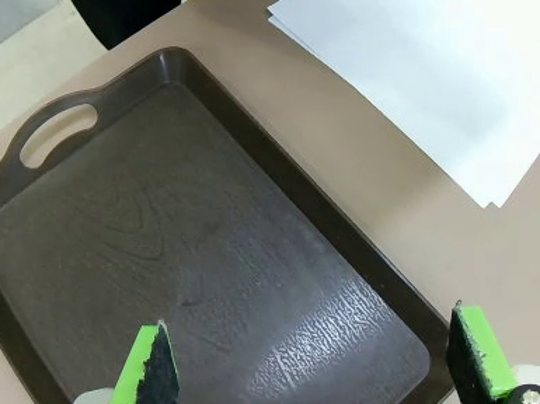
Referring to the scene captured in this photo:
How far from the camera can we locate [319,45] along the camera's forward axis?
492mm

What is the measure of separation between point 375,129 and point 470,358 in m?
0.381

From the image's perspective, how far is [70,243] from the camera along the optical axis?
400mm

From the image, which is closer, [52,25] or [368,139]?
[368,139]

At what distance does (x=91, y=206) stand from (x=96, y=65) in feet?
0.524

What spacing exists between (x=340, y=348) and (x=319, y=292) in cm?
4.8

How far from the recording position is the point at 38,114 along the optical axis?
1.447 ft

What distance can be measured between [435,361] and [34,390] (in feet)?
1.046

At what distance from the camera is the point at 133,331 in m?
0.378

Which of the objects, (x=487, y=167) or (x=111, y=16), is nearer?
(x=487, y=167)

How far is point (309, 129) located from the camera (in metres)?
0.474

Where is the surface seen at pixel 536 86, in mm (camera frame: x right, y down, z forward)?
(283, -120, 480)

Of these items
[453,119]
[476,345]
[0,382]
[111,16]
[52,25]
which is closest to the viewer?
[476,345]

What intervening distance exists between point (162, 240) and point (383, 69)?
0.267 metres

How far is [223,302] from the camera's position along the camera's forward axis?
0.396 m

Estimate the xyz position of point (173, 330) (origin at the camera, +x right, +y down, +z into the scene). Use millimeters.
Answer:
(-75, 100, 383)

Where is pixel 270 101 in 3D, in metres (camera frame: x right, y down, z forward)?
(0.000, -0.096, 0.481)

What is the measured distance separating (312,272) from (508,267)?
0.183 meters

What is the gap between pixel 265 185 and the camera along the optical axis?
1.427 ft

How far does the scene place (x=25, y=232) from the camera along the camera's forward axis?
0.400 meters

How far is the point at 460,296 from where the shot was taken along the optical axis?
1.348 feet

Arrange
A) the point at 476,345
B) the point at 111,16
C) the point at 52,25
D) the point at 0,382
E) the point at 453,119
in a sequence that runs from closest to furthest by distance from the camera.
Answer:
the point at 476,345, the point at 0,382, the point at 453,119, the point at 111,16, the point at 52,25
